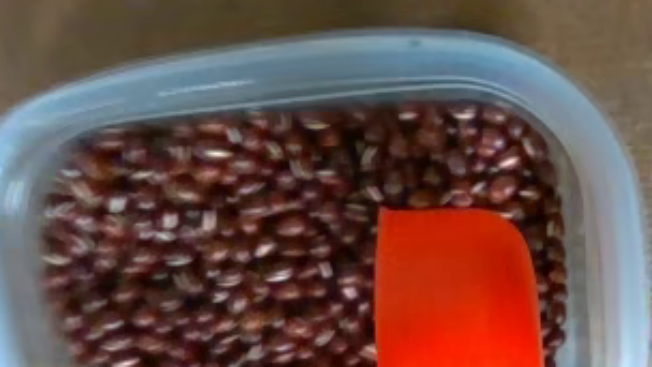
Report the depth value at the spot at x=127, y=43. Use meters. 0.244 m
Give me the range from the camera to the spot at x=18, y=125. Use meters. 0.174 m
Checking: how far is the spot at x=37, y=33 from my camera right now? Use meters. 0.252 m
Depth to the spot at x=436, y=151, please. Use meters. 0.183 m
